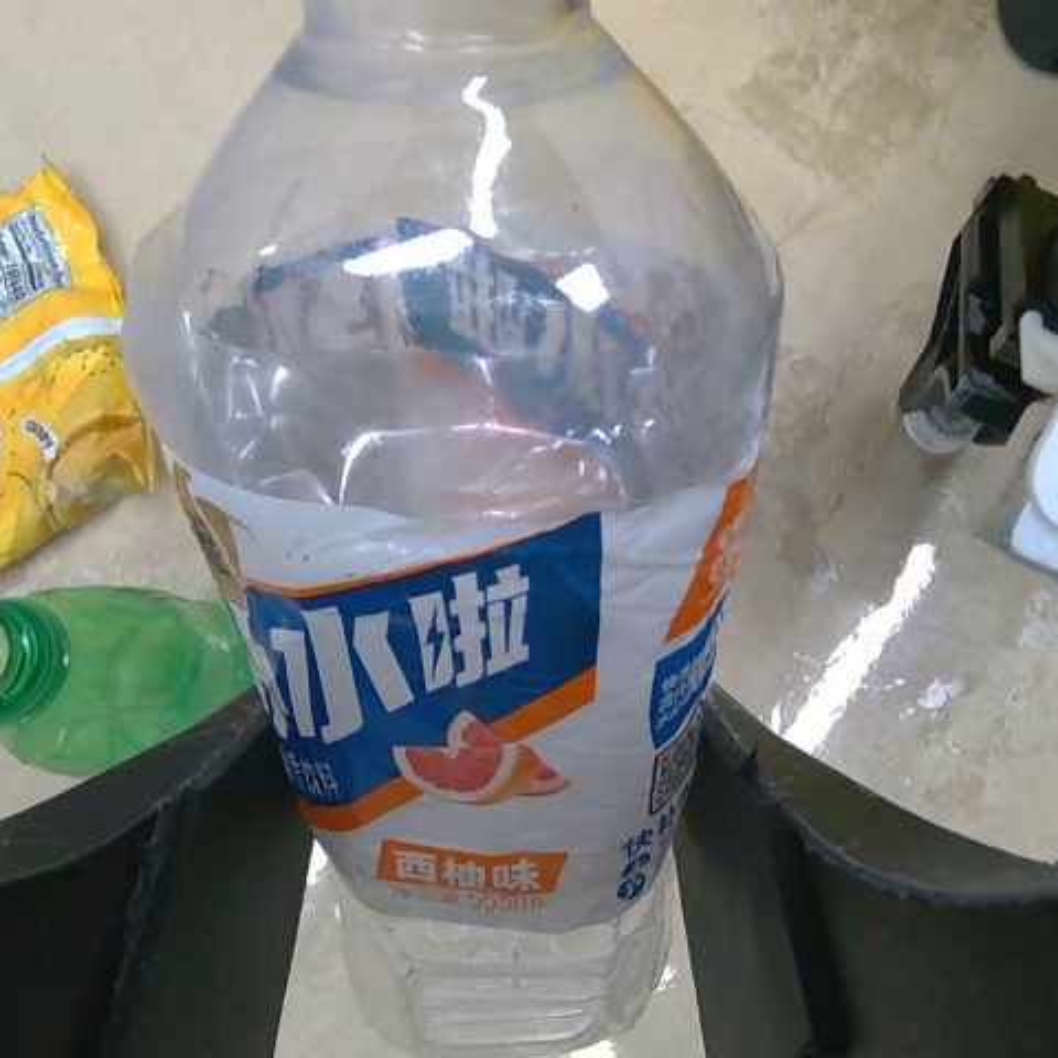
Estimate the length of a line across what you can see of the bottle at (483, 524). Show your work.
Real span ≈ 5.7 cm
Edges: (175, 478), (735, 562)
Span in pixels = sqrt((735 - 175)^2 + (562 - 478)^2) = 566 px
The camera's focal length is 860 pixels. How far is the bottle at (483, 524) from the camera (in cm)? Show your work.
Distance from the camera = focal length * real span / span in pixels = 860 * 5.7 / 566 = 8.7 cm
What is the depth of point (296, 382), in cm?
8.4
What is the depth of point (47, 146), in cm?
40.5
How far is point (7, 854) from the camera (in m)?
0.07
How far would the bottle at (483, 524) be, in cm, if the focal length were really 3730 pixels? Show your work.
Distance from the camera = focal length * real span / span in pixels = 3730 * 5.7 / 566 = 37.6 cm
